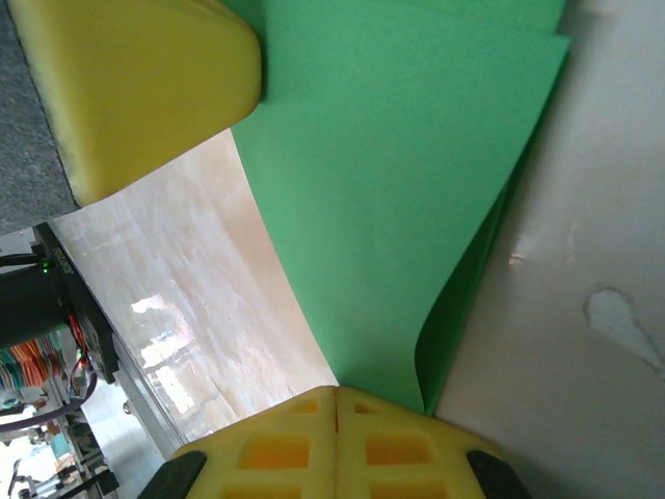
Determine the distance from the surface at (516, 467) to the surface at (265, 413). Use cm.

4.4 centimetres

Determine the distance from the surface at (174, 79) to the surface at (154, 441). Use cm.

29.7 centimetres

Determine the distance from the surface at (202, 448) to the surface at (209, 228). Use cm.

7.2 centimetres

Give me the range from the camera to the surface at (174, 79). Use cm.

6.6 centimetres

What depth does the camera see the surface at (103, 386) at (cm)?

42.8 centimetres

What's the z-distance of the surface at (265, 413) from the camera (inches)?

3.0 inches

